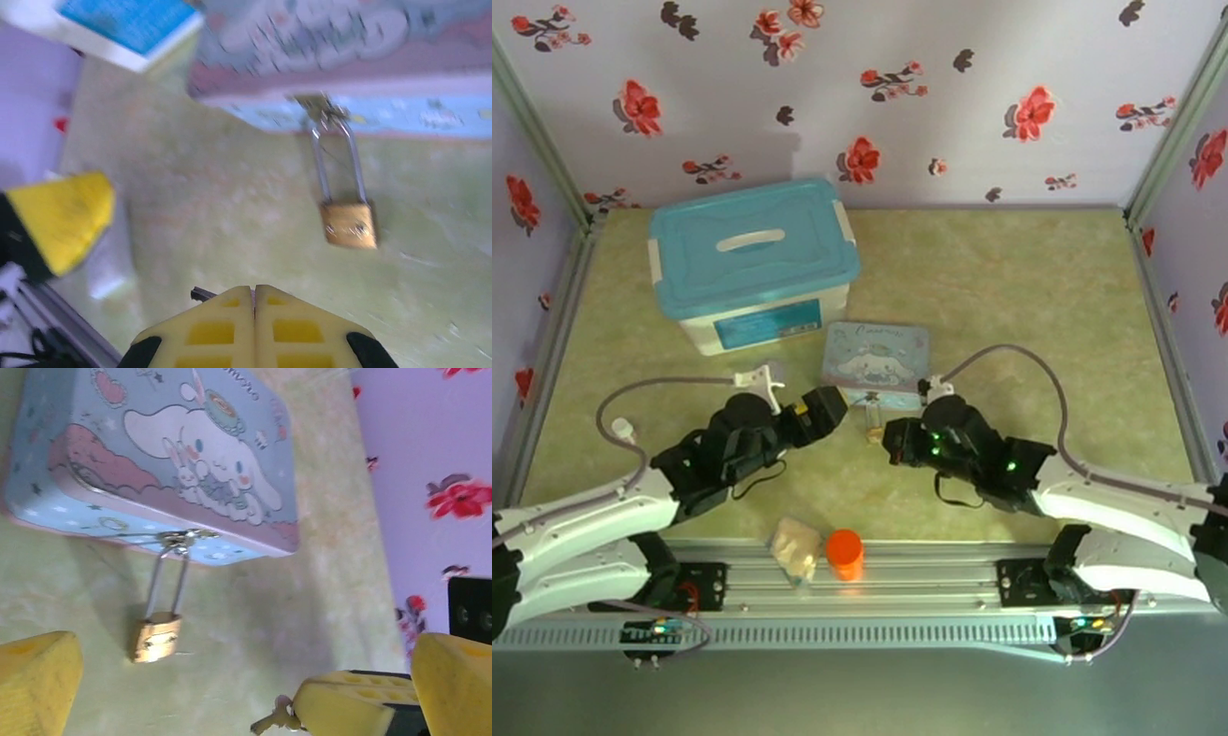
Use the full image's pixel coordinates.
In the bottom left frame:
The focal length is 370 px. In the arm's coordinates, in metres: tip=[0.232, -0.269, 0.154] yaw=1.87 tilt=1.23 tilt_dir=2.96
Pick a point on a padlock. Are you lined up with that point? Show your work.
Padlock: at (155, 635)
Going straight down, the gripper lands at: (11, 655)
Offset right in the image ≈ 0.069 m
Offset up in the image ≈ 0.017 m
Image right, in the arm's axes = (cos(yaw), sin(yaw)) = (cos(1.87), sin(1.87)) = (-0.295, 0.956)
Image up, in the arm's axes = (-sin(yaw), cos(yaw)) = (-0.956, -0.295)
Move = offset right × image right + offset up × image up = 0.069 × (-0.295, 0.956) + 0.017 × (-0.956, -0.295) = (-0.037, 0.061) m
Target = tip + move = (0.232, -0.269) + (-0.037, 0.061) = (0.195, -0.208) m
Length of the move = √((-0.037)² + 0.061²) = 0.071 m
Lined up (within 0.02 m)? 0.071 ≥ 0.02, so no
